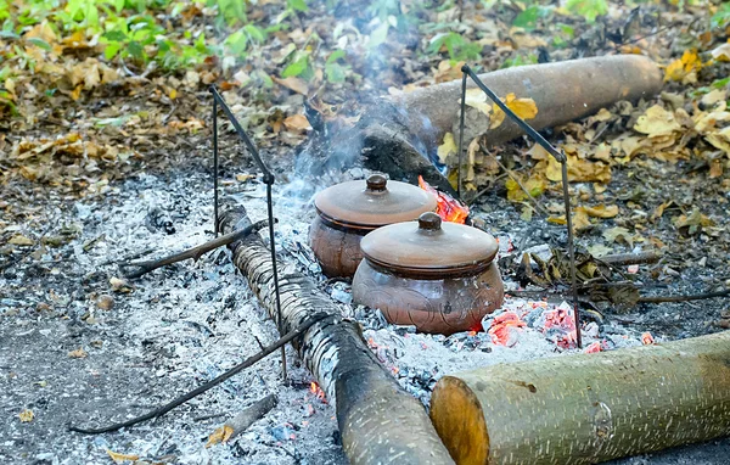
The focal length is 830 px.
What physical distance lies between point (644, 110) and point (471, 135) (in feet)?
6.79

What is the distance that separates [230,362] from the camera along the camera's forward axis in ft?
13.3

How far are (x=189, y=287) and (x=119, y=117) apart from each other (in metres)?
3.16

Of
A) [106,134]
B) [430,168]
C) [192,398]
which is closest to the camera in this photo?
[192,398]

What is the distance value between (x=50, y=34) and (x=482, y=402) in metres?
7.51

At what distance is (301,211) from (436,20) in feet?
15.7

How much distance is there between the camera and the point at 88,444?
3.43m

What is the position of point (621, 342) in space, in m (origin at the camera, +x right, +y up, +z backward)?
(1.23, -0.53, -3.98)

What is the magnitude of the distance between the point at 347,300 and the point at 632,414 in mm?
1723

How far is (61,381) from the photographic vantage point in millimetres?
3926

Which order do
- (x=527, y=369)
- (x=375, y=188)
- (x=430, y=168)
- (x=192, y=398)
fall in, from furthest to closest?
(x=430, y=168) → (x=375, y=188) → (x=192, y=398) → (x=527, y=369)

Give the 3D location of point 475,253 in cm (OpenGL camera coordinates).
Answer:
(52, -10, -390)

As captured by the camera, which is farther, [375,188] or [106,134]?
[106,134]

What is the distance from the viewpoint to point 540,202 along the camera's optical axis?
6.17 metres

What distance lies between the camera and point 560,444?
3008 millimetres

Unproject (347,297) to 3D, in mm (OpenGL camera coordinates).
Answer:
(-94, -347, -4418)

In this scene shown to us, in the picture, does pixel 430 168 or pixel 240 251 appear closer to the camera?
pixel 240 251

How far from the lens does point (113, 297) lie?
4758mm

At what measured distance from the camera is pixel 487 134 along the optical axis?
664 cm

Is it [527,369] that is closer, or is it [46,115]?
[527,369]

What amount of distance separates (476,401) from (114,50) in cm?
667

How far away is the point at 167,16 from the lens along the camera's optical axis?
9.80 m

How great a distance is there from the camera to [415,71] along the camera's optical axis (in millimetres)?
8344
